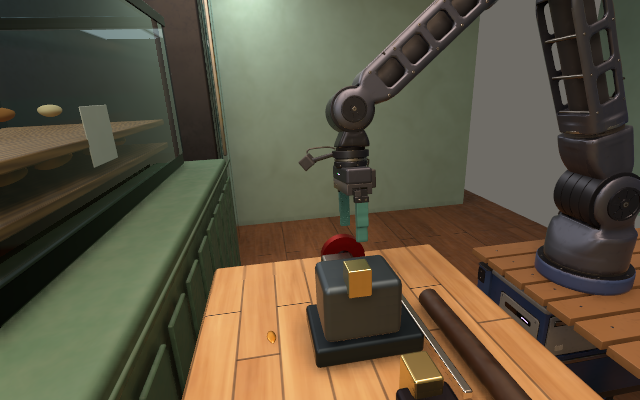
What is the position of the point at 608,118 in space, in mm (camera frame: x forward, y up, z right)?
(691, 167, 590)

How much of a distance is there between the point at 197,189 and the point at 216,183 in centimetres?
12.1

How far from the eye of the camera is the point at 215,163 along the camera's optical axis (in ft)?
6.277

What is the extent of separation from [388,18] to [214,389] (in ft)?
11.285

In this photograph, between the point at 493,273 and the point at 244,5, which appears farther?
the point at 244,5

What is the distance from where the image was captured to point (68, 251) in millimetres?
776

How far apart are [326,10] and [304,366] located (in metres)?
3.224

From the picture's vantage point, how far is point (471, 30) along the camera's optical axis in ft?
11.046

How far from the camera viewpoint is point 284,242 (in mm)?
3123

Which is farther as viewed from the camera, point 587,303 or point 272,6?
point 272,6

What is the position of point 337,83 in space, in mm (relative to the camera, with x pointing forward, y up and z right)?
(3305, 1139, 171)

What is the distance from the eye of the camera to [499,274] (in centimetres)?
96.3

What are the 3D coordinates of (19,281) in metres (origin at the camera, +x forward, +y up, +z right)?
(0.621, -0.150, -0.552)

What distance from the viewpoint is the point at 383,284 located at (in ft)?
1.878

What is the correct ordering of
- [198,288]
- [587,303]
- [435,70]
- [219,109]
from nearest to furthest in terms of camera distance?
[587,303] → [198,288] → [219,109] → [435,70]

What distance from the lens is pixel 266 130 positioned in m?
3.325

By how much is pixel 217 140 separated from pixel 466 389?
7.648ft

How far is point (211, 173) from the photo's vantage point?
1668 millimetres

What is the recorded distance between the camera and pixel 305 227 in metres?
3.449

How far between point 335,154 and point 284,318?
36.9 cm

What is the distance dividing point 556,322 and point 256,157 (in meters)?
2.933

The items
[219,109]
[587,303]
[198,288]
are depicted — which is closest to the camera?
[587,303]

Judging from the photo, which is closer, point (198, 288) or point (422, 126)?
point (198, 288)
